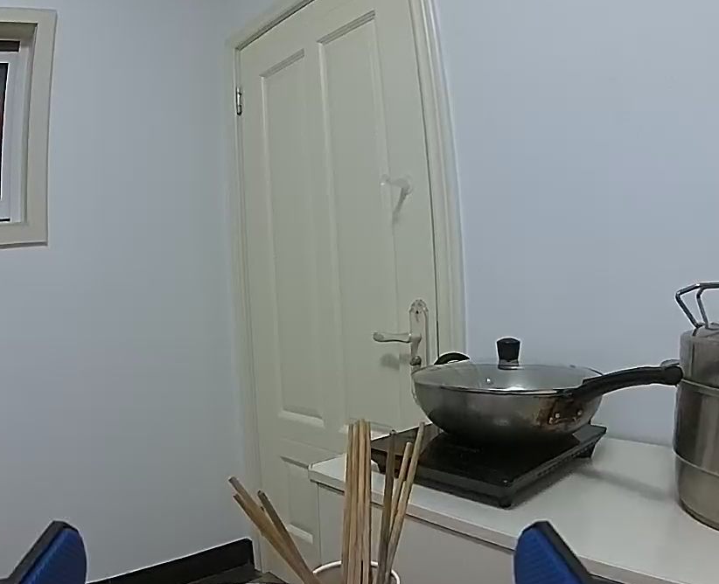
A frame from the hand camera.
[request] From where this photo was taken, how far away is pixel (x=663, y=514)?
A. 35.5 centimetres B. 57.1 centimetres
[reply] B
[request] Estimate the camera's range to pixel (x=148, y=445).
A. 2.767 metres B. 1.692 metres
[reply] B
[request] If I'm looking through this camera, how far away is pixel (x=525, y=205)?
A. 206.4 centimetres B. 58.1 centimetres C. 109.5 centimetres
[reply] C
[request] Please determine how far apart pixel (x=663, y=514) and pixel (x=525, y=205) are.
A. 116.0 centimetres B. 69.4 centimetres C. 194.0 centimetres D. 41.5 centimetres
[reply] B
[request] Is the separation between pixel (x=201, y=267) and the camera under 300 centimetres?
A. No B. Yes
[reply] B
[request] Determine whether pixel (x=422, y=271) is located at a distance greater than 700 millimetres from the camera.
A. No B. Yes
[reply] B
